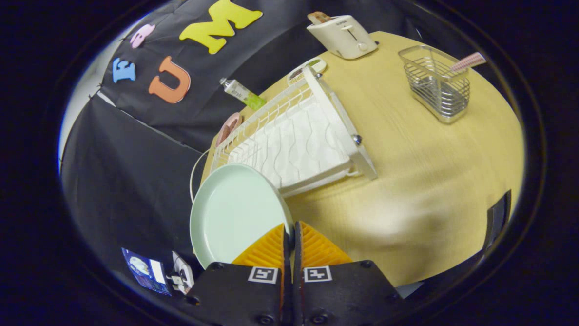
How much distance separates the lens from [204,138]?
963mm

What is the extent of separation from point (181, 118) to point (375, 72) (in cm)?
104.4

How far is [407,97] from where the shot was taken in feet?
0.668

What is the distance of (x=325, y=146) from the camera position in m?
0.283

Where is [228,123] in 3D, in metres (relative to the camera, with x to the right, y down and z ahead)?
(-0.305, -0.226, 0.717)

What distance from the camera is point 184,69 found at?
1.743 feet

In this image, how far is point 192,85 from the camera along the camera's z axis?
0.629 meters

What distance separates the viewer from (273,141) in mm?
390

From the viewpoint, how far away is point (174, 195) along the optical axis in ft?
2.680

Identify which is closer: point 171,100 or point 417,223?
point 417,223

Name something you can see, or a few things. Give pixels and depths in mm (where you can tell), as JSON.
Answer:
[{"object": "cream toaster", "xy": [343, 35]}, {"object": "green-capped tube", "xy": [242, 93], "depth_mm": 501}, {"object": "wooden bench", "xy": [430, 168]}]

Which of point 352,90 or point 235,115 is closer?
point 352,90

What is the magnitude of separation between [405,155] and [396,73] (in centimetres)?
23.5

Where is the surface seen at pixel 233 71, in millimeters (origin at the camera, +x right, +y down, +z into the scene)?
(-280, -514, 613)

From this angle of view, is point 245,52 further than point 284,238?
Yes

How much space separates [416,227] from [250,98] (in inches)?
24.36

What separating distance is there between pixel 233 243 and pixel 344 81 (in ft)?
1.511

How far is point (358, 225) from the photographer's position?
0.180 m
